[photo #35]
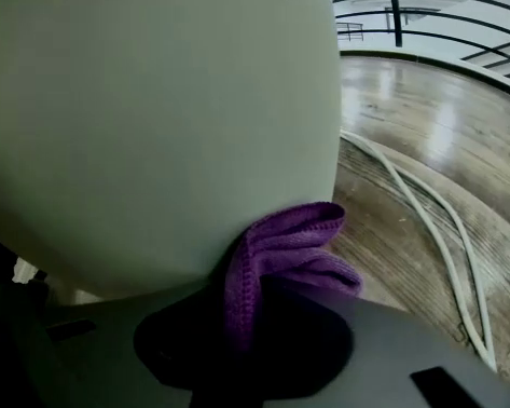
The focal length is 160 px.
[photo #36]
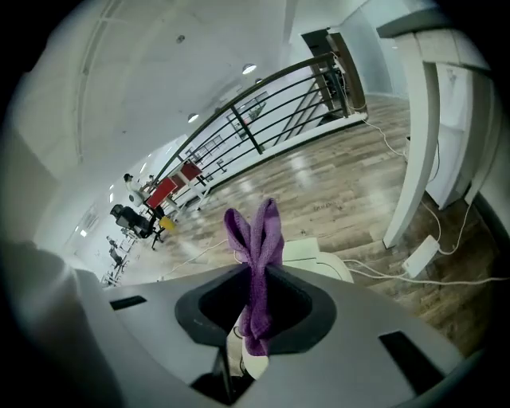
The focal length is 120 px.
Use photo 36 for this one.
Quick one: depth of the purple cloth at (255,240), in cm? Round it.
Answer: 11
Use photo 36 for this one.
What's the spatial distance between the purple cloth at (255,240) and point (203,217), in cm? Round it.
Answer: 175
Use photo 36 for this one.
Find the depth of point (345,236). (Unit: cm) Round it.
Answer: 55
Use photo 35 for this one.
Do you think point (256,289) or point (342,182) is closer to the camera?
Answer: point (256,289)
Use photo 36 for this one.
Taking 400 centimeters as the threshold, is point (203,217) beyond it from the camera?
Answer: no
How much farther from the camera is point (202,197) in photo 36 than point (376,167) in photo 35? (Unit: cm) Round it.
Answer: 189
